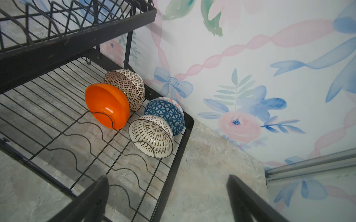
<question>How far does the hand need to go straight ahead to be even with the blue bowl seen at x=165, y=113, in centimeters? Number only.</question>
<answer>20.7</answer>
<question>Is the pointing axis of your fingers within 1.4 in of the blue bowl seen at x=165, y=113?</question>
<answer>no</answer>
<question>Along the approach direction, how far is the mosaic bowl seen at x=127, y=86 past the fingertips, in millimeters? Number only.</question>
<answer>232</answer>
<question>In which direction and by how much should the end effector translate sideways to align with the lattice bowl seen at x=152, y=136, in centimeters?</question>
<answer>4.0 left</answer>
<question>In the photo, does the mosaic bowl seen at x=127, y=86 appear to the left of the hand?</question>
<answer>yes</answer>
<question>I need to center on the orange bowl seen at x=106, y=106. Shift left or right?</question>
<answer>left</answer>
